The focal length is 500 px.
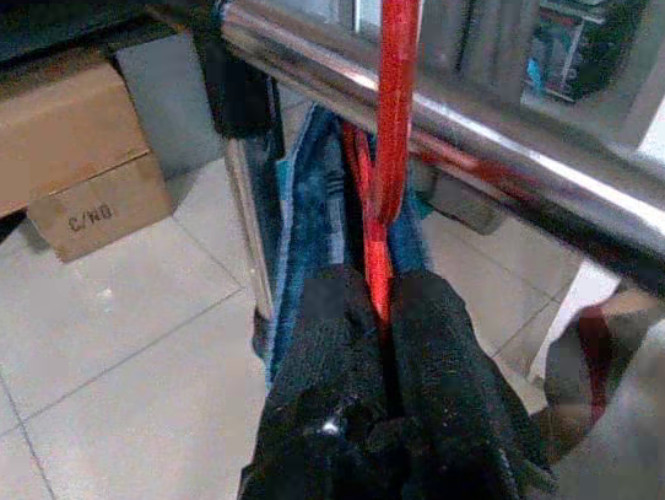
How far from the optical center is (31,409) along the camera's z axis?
100.7 cm

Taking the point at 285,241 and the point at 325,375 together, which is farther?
the point at 285,241

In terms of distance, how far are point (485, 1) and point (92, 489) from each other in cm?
113.2

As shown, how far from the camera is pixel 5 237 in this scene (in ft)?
4.33

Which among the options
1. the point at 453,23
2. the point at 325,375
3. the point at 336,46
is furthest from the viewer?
the point at 453,23

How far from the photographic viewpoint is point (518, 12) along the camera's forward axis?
85.7 cm

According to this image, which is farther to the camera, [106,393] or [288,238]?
[106,393]

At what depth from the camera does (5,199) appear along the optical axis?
3.561 feet

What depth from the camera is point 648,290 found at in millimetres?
105

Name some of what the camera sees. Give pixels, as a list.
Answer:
- red hanger [390, 123]

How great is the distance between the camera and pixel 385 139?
86 mm

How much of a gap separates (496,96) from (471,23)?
36.51 inches

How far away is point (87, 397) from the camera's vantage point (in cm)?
101.6

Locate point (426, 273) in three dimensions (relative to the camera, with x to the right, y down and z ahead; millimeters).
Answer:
(18, 4, 92)

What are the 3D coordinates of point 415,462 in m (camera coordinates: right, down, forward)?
(0.010, 0.026, 0.059)

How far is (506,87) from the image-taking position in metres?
0.94

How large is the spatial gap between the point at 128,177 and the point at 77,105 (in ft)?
0.67

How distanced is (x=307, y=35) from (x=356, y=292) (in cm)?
8.8
